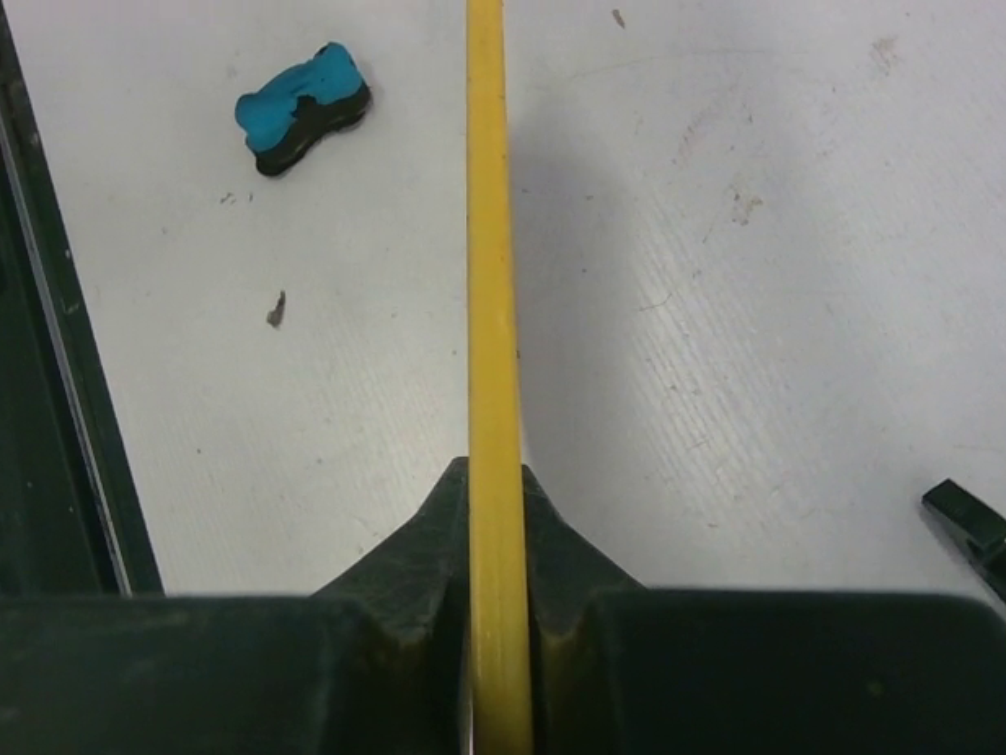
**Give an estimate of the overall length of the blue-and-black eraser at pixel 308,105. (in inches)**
Somewhere around 2.8 inches.

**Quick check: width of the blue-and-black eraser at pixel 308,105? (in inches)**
My estimate is 1.5 inches.

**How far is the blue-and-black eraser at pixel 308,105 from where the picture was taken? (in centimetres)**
38.1 centimetres or so.

